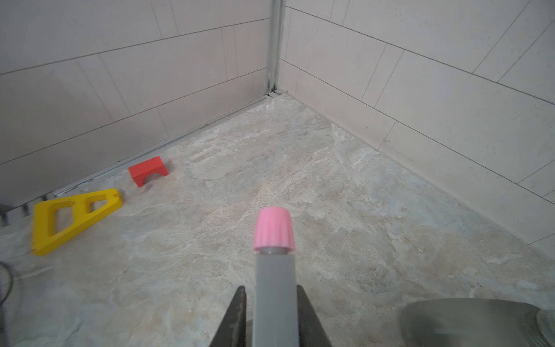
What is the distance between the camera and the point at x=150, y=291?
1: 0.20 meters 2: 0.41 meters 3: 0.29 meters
3

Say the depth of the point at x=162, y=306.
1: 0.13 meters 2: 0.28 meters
2

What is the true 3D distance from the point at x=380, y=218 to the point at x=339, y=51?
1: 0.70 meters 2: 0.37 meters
2

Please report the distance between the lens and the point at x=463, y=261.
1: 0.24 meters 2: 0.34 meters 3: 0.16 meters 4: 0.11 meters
2

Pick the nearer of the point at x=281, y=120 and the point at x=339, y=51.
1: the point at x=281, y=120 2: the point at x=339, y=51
2

